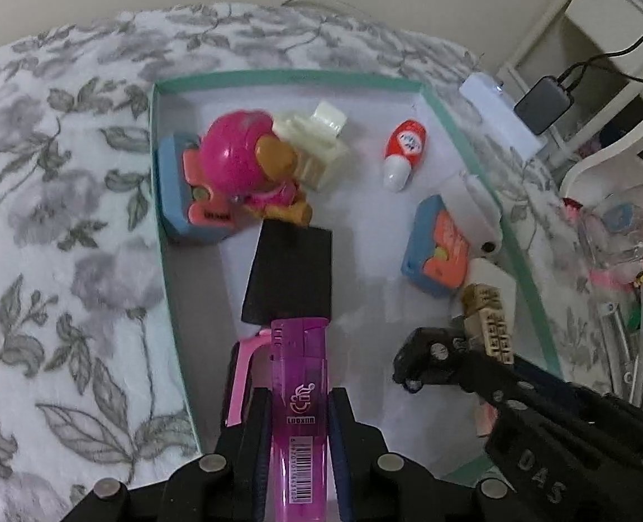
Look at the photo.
Prompt: Distance from the spot at pixel <517, 398> to the teal-rimmed tray at <286, 77>? (Unit: cm) Digits only.
Response: 25.0

Prompt: Please report the distance between the lens and the purple lighter at <299, 419>. (Unit: cm) Digits only.
Response: 11.1

Prompt: Tell me how far into the scene the teal-rimmed tray at <286, 77> sits, measured from the camera. (Unit: cm) Digits only.
Response: 23.6

Prompt: How do the patterned lighter at <490, 324> and the spot at pixel <367, 91> compare, which is closer to the camera?
Response: patterned lighter at <490, 324>

